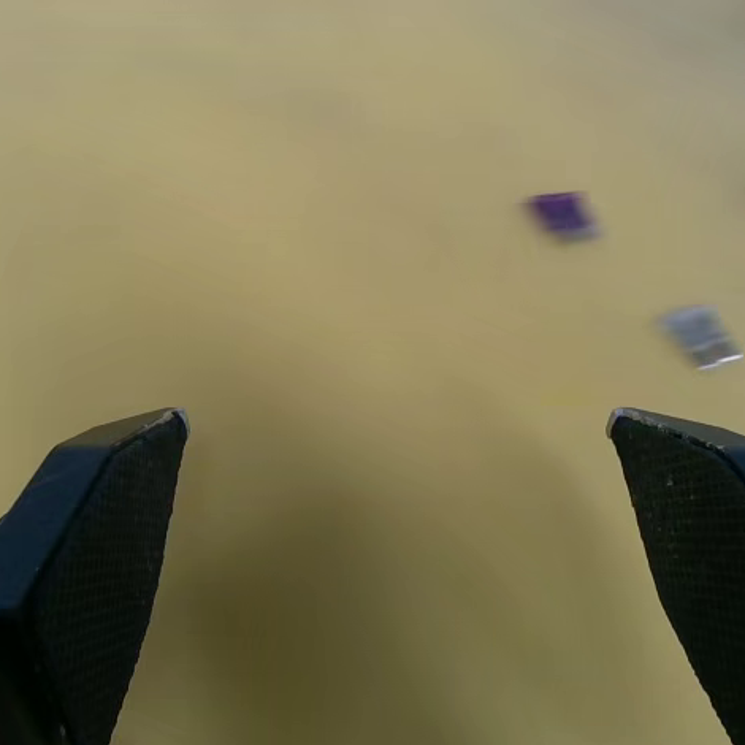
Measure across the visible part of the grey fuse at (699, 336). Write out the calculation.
True span: about 1.9 cm
Opposite edges: (681, 307), (717, 365)
Span in the image = sqrt((717 - 681)^2 + (365 - 307)^2) = 68 px
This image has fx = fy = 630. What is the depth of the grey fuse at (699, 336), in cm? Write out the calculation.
Distance = focal length * true span / span in the image = 630 * 1.9 / 68 = 17.6 cm
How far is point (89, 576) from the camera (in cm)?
6.6
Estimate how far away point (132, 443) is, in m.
0.080
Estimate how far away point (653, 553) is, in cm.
9.0
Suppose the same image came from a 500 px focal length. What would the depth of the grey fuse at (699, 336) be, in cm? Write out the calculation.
Distance = focal length * true span / span in the image = 500 * 1.9 / 68 = 14.0 cm
